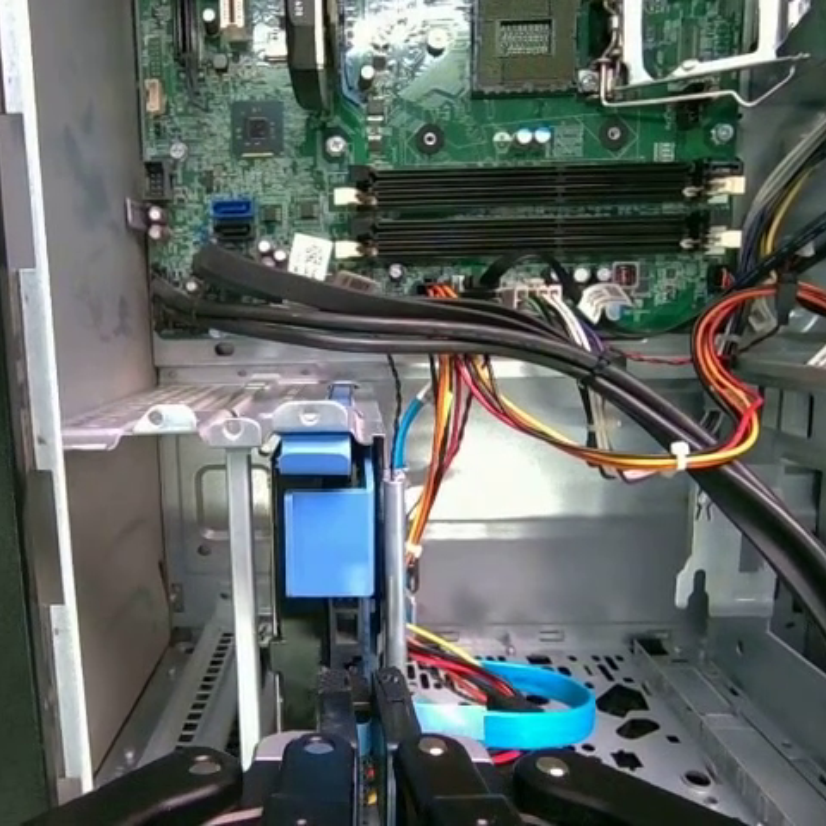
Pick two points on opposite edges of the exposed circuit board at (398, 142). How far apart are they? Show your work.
Real size ≈ 23.0 cm
Edges: (143, 119), (710, 172)
Size in the image = √((710 − 143)² + (172 − 119)²) = 569 px
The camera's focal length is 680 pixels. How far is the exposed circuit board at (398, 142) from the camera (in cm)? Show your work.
Distance from the camera = focal length × real size ÷ size in the image = 680 × 23.0 ÷ 569 = 27.5 cm
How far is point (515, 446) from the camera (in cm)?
31.6
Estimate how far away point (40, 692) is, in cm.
15.6
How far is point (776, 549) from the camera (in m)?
0.204
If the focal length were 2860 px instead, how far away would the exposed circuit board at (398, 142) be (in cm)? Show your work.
Distance from the camera = focal length × real size ÷ size in the image = 2860 × 23.0 ÷ 569 = 115.6 cm
